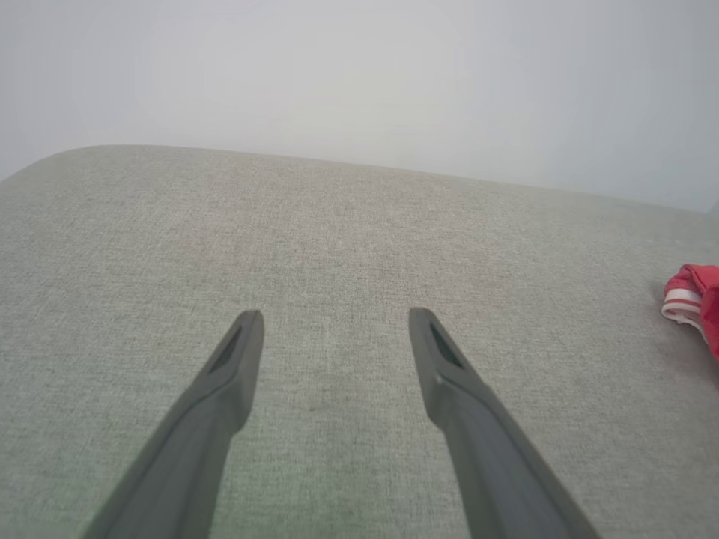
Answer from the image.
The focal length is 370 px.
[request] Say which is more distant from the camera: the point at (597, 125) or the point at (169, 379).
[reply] The point at (597, 125)
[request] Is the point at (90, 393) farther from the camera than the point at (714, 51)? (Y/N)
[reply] N
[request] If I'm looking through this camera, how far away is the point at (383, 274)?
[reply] 8.9 inches
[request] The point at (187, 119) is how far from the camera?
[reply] 19.8 inches
